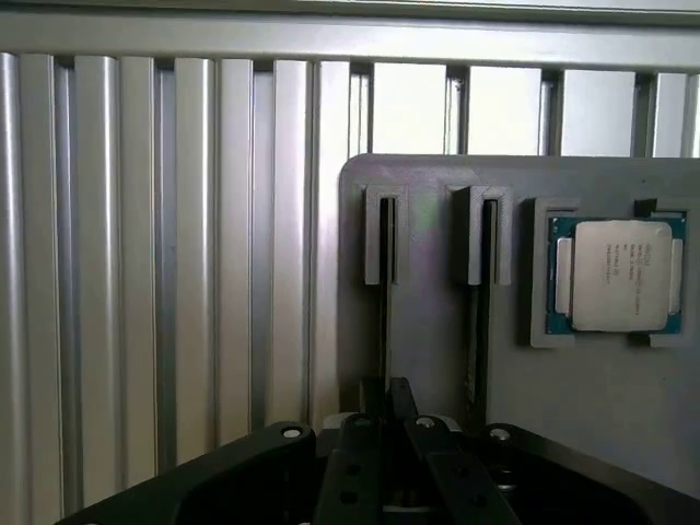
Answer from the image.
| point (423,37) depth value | 17.6 centimetres |
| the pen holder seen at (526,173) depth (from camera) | not in view |
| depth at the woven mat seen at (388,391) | not in the image |
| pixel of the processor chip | (620,275) |
